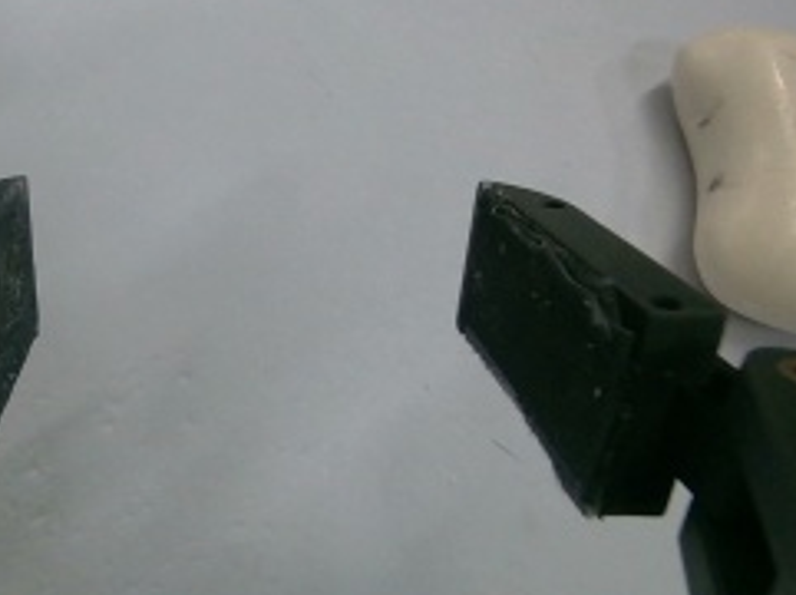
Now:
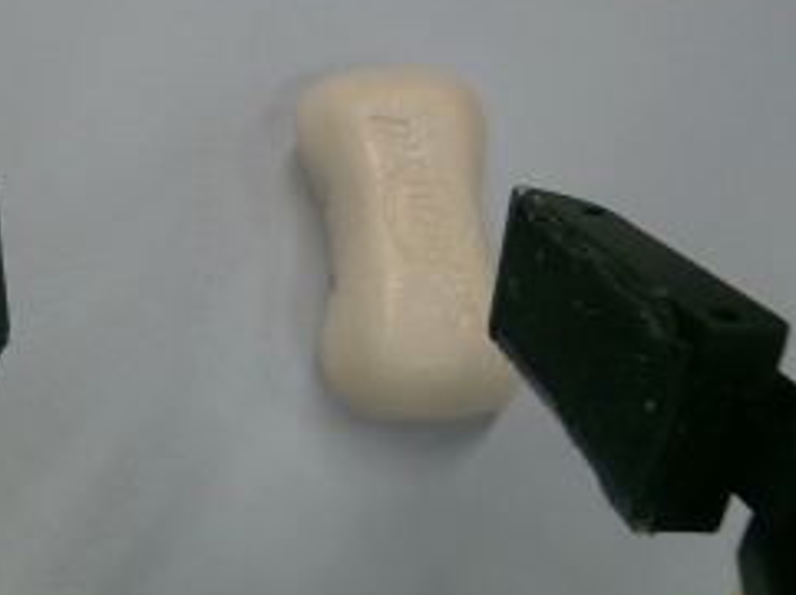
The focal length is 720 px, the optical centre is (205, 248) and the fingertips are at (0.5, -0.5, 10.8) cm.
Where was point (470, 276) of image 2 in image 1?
out of view
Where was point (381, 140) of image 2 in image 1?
[789, 71]
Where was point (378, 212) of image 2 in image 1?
[787, 125]
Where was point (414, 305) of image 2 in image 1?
out of view
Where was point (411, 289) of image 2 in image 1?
out of view
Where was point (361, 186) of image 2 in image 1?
[767, 102]
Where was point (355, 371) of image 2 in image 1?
[749, 259]
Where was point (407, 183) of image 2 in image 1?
out of view
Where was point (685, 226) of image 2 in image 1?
out of view
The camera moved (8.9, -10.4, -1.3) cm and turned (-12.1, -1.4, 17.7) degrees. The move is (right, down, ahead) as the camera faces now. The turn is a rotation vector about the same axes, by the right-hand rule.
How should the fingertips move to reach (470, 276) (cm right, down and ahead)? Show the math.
Same point in image 1: out of view, so can't triangulate
Depth by eye: about 17.1 cm
Right of the camera = (x - centre x) * depth / focal length = (470 - 205) * 17.1 / 720 = 6.3 cm
Down from the camera = (y - centre y) * depth / focal length = (276 - 248) * 17.1 / 720 = 0.7 cm
From the fingertips = (right, down, depth) - fingertips = (6.3, 0.7, 17.1) - (0.5, -0.5, 10.8) = (5.8, 1.2, 6.3) cm
Would closing now pinch that exact spot? no
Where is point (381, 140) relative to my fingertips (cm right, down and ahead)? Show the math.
Same point in image 1: (789, 71)
Lens distortion: small
With the camera's turn undone = (789, 71) rotated by (12.1, 1.4, -17.7) degrees = (768, -308)
Parallax in y = -308 - 140 = -448 px
Pixels from centre = -308 - 248 = -556 px
Depth = (focal length * move down - pixels from centre * move ahead) / parallax = (720 * (-10.4) - (-556) * (-1.3)) / (-448) = (-7488 - 722.8) / (-448) = -8210.8 / (-448) = 18.3 cm
Right of the camera = (x - centre x) * depth / focal length = (381 - 205) * 18.3 / 720 = 4.5 cm
Down from the camera = (y - centre y) * depth / focal length = (140 - 248) * 18.3 / 720 = -2.7 cm
From the fingertips = (right, down, depth) - fingertips = (4.5, -2.7, 18.3) - (0.5, -0.5, 10.8) = (4.0, -2.2, 7.5) cm
Would closing now pinch that exact spot? no
